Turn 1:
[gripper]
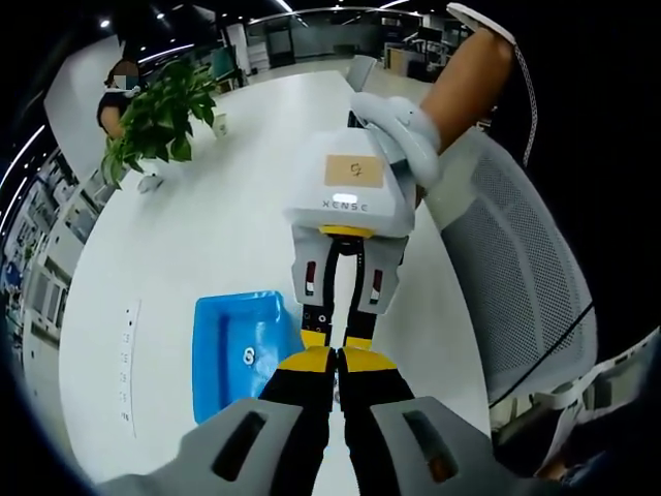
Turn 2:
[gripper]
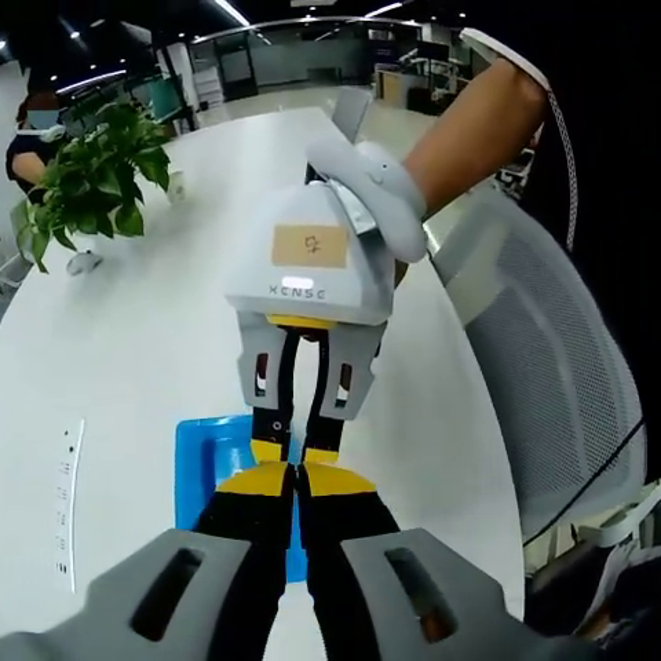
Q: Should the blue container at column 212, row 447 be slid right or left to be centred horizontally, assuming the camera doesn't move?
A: right
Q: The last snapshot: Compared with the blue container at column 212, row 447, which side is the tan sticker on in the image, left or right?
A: right
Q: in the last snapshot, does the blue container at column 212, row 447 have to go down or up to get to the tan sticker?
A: up
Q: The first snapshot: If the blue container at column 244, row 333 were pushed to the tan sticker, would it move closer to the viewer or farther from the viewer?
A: closer
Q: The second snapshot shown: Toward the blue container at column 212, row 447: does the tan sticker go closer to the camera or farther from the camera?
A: farther
